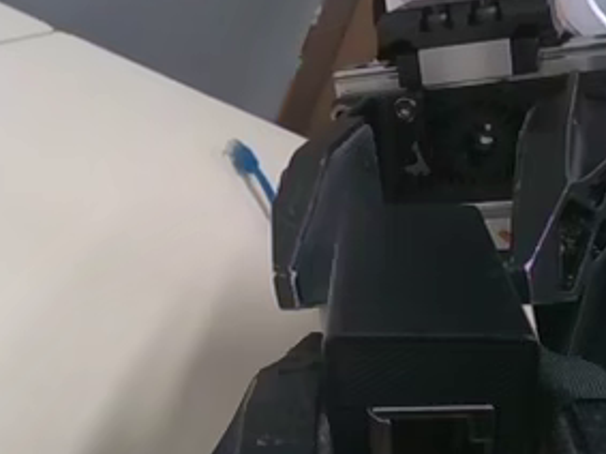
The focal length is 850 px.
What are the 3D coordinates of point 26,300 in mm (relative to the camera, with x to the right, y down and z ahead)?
(-106, 29, 331)

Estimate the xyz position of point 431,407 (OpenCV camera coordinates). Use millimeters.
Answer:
(12, 17, 76)

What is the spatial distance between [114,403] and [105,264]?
102 mm

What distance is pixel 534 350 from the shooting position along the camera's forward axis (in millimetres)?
75

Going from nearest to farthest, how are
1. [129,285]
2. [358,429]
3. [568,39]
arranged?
[358,429]
[568,39]
[129,285]

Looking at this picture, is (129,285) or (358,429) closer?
(358,429)

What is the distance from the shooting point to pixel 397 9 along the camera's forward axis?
188mm

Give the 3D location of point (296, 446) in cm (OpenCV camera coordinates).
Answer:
(0.0, 2.0, 7.5)

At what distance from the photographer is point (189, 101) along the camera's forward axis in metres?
0.688

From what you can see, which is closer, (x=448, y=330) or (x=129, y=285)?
(x=448, y=330)

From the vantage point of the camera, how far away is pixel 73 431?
0.273m

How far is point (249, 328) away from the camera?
37.8cm

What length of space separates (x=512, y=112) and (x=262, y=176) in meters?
0.380

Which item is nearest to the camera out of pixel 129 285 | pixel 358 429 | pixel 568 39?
pixel 358 429

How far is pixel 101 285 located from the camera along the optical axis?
14.28 inches

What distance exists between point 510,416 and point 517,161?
9.7cm

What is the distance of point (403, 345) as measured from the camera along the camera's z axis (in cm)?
7.7

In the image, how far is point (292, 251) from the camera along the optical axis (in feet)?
0.431

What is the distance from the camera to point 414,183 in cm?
19.1

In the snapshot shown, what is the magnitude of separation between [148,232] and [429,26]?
272 millimetres
